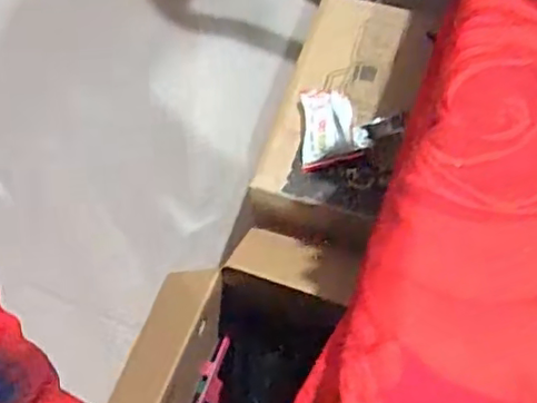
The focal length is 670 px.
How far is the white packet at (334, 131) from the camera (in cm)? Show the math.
Opposite edges: (324, 90), (324, 167)
Actual span: about 9.4 cm
Apparent span = 167 - 90 = 77 px
Distance = focal length * actual span / apparent span = 670 * 9.4 / 77 = 81.8 cm
